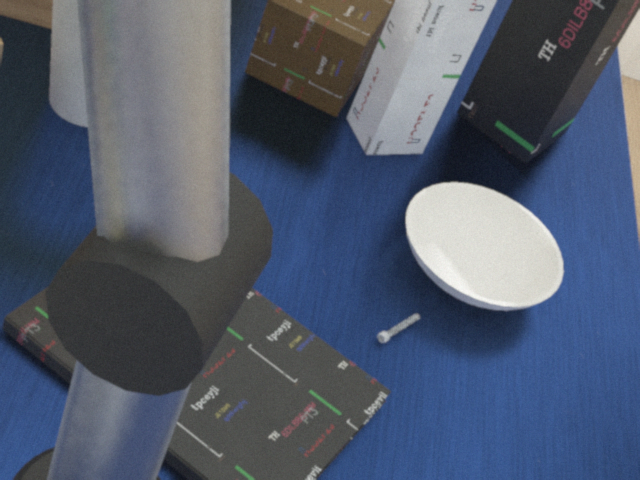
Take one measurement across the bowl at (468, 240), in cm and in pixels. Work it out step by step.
True size ≈ 10.5 cm
Edges: (407, 210), (558, 285)
Apparent size = √((558 − 407)² + (285 − 210)²) = 169 px
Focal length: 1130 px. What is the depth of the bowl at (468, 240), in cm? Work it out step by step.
Distance from the camera = focal length × true size / apparent size = 1130 × 10.5 / 169 = 70.2 cm
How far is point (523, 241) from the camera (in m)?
0.74
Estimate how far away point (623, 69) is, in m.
2.60
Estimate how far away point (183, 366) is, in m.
0.36
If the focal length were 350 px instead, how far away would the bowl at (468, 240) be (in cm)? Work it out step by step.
Distance from the camera = focal length × true size / apparent size = 350 × 10.5 / 169 = 21.7 cm
